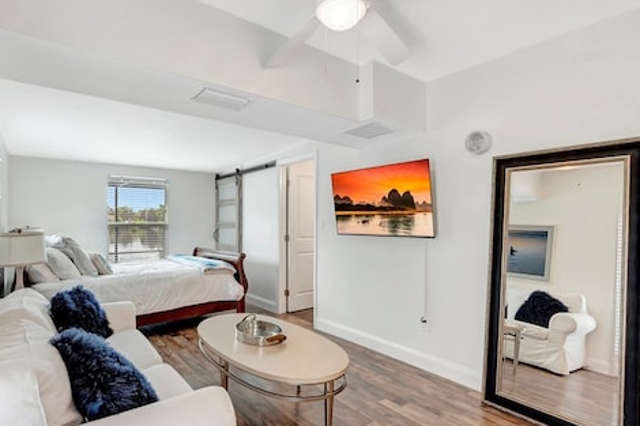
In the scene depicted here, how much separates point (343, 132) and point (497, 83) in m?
1.16

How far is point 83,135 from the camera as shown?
386cm

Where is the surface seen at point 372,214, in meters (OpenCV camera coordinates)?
(0.49, 0.02, 3.38)

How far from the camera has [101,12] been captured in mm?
1600

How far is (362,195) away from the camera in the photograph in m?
3.44

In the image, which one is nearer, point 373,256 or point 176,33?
point 176,33

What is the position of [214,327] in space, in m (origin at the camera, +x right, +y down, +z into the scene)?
(-0.77, 0.83, 2.52)

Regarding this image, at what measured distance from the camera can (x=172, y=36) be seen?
1793mm

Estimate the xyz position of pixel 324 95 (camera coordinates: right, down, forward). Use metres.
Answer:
(0.03, -0.79, 2.42)

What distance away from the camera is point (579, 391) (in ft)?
7.01

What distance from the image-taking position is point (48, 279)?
3.21 m

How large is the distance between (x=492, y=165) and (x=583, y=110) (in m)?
0.59

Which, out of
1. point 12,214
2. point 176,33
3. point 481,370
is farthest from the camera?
point 12,214

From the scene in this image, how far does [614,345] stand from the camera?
6.59ft

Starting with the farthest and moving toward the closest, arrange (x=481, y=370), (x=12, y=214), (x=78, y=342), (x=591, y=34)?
(x=12, y=214) → (x=481, y=370) → (x=591, y=34) → (x=78, y=342)

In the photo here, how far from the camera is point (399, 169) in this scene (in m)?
3.08

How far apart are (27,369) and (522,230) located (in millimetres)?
2632

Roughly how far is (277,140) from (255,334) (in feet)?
8.47

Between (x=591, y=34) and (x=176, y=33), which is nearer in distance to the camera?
(x=176, y=33)

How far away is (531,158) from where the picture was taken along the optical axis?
2.38m

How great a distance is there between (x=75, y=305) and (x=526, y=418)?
2.94 metres

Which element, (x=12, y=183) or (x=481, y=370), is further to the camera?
(x=12, y=183)

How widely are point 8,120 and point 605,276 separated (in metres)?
4.91
